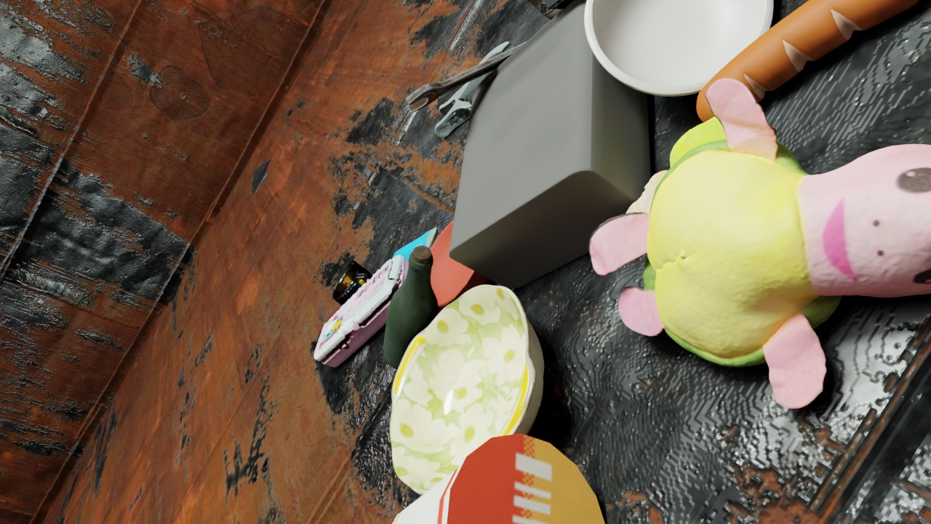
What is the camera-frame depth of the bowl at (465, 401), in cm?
59.1
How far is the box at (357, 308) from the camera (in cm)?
90.7
